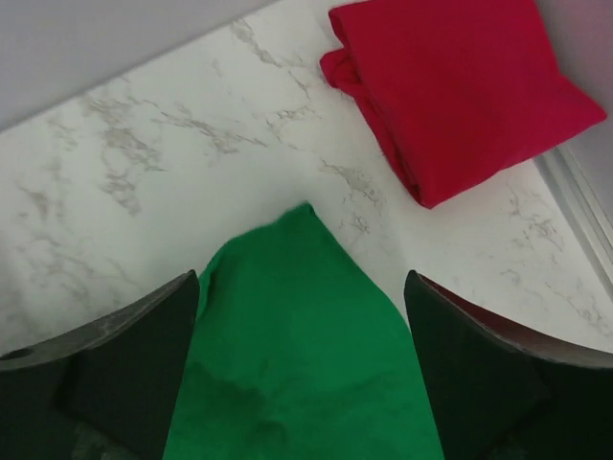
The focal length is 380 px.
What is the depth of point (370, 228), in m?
0.35
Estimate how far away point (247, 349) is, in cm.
33.0
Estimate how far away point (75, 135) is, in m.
0.37
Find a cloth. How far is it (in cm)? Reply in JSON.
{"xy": [458, 86], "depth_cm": 32.6}
